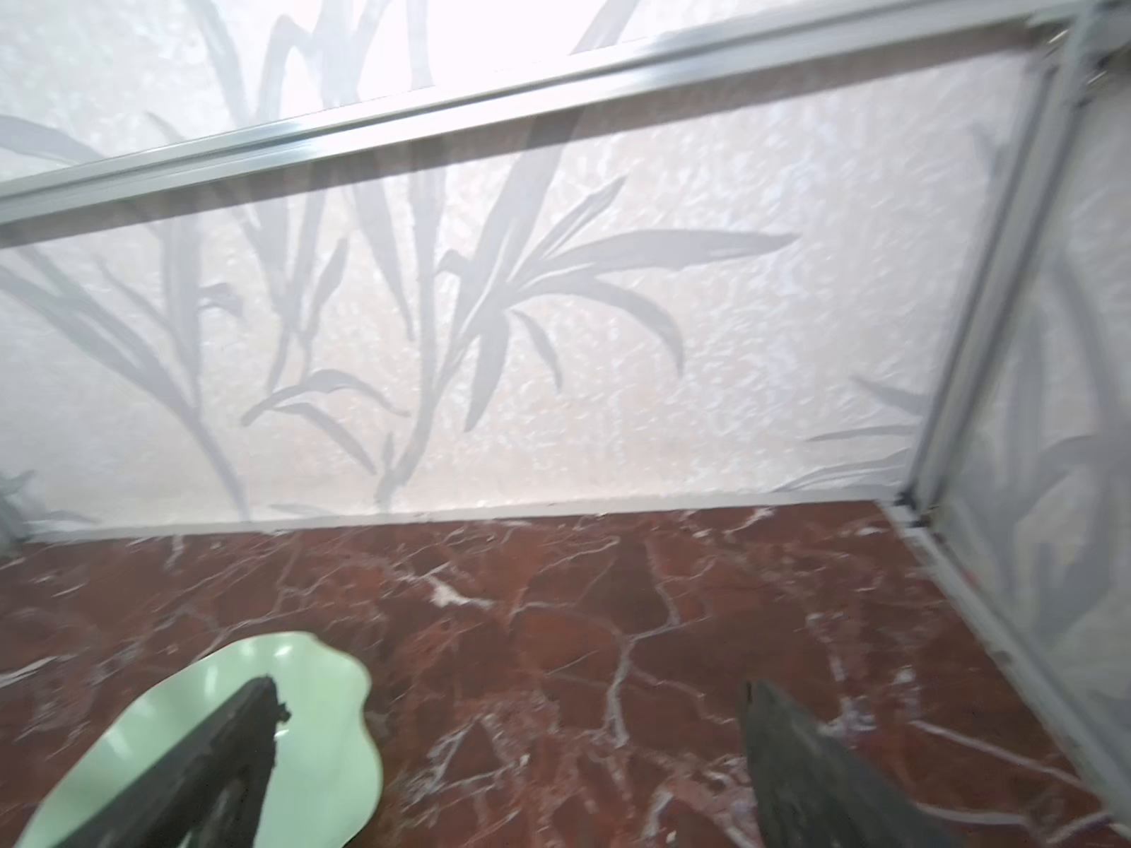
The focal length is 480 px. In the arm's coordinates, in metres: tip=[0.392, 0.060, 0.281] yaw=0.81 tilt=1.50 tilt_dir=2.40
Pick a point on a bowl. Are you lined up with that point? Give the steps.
Bowl: pixel (319, 733)
Going straight down, the gripper lands: below the picture
Error right in the picture: about -0.188 m
Error up in the picture: about 0.147 m
Picture right, in the arm's axes = (cos(yaw), sin(yaw)) = (cos(0.81), sin(0.81)) = (0.689, 0.724)
Picture up, in the arm's axes = (-sin(yaw), cos(yaw)) = (-0.724, 0.689)
Move = error right * picture right + error up * picture up = -0.188 * (0.689, 0.724) + 0.147 * (-0.724, 0.689) = (-0.236, -0.035) m
New position = tip + move = (0.392, 0.060) + (-0.236, -0.035) = (0.156, 0.025) m
Length of the move = sqrt((-0.236)^2 + (-0.035)^2) = 0.239 m
Lined up (within 0.02 m)? 0.239 >= 0.02, so no
